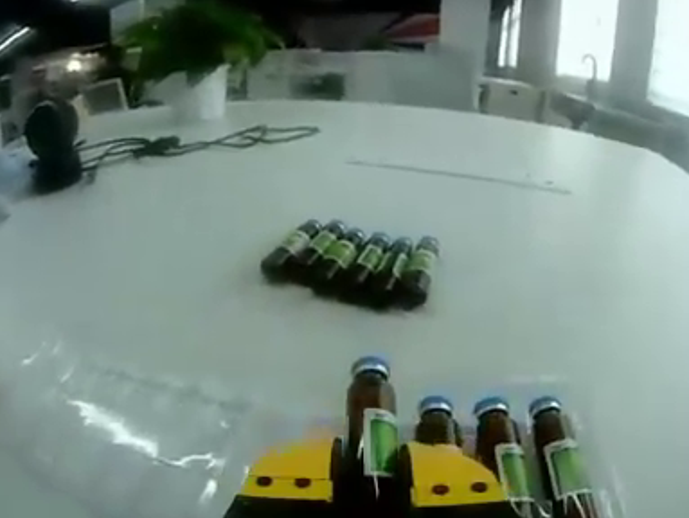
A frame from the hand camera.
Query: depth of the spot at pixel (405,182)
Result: approximately 42.3 cm
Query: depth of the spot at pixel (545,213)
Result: approximately 35.5 cm
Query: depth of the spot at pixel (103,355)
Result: approximately 18.8 cm
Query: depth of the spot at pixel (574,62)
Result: approximately 248.3 cm
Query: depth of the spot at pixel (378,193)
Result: approximately 39.3 cm
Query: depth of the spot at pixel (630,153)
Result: approximately 66.6 cm
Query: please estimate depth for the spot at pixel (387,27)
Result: approximately 432.6 cm
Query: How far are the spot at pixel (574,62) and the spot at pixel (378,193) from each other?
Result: approximately 325.8 cm
